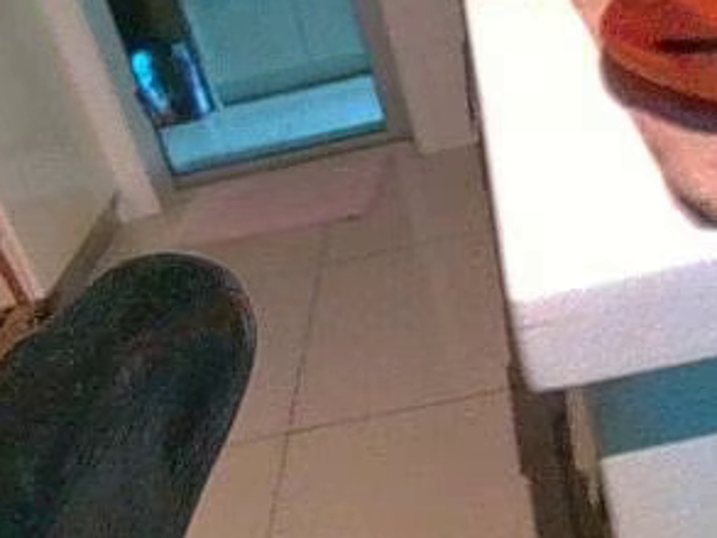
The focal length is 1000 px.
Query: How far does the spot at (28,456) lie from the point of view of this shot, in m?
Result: 0.069
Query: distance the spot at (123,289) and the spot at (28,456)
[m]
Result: 0.023
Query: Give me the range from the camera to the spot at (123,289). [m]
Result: 0.089
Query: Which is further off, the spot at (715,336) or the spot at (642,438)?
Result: spot at (642,438)
